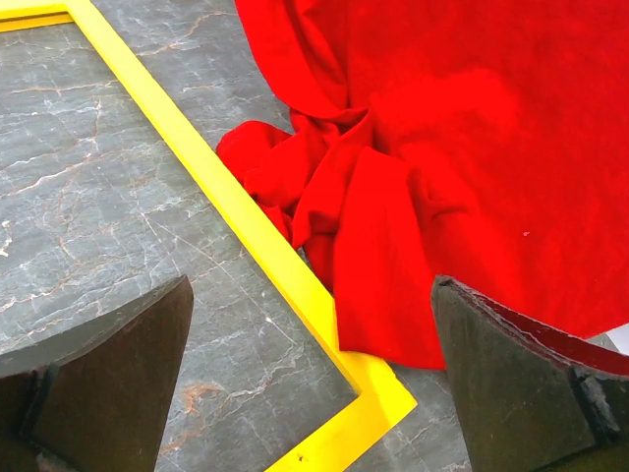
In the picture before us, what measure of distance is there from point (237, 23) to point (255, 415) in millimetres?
380

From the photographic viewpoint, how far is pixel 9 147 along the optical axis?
0.917 ft

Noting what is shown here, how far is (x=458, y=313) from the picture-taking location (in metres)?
0.123

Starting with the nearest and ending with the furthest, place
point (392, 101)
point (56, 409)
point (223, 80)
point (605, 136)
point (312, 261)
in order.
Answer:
point (56, 409) < point (605, 136) < point (312, 261) < point (392, 101) < point (223, 80)

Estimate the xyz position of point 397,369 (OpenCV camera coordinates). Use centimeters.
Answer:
(4.6, 7.3, 23.3)

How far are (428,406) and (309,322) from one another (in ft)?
0.252

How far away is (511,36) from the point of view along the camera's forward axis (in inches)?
9.26

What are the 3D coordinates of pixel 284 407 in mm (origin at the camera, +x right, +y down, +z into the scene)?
(-15, 85, 210)

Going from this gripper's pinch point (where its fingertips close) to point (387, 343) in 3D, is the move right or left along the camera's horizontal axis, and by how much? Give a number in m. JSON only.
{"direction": "right", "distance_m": 0.037}

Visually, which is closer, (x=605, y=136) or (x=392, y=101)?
(x=605, y=136)

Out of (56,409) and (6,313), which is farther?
(6,313)

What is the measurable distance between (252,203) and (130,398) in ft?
0.561

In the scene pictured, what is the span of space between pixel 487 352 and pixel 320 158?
0.185m

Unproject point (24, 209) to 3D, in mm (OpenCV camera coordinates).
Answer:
(-173, -16, 252)

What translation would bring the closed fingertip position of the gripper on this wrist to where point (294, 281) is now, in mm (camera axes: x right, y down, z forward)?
(-10, 8, 84)

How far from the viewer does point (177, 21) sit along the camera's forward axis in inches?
16.20

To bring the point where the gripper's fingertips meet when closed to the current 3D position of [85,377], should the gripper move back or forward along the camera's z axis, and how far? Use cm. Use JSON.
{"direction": "back", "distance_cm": 6.9}

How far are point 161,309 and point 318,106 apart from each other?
0.219 metres

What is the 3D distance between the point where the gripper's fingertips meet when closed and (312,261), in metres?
0.108

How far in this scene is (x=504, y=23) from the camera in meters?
0.236

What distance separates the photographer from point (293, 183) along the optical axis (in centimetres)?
25.6

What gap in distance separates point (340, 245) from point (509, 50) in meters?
0.145

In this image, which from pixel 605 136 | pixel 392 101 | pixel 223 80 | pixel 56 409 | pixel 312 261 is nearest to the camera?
pixel 56 409

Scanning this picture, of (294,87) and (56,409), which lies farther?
(294,87)

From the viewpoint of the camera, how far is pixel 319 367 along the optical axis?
226mm

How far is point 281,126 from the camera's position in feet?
1.118

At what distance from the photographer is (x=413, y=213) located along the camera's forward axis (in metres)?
0.235
